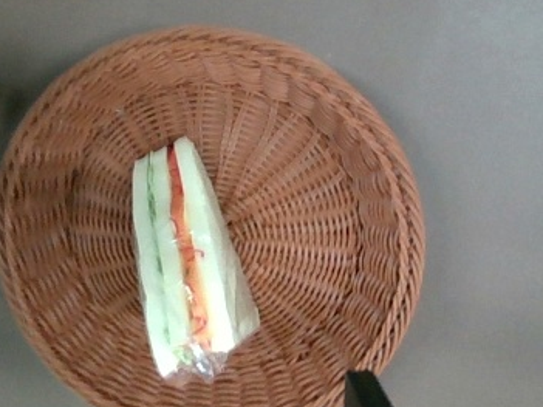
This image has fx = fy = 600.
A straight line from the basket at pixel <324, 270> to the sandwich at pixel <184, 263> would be 121 millimeters long.
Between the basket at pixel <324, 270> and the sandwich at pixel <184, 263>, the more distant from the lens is the basket.
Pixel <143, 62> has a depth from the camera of 380 millimeters.
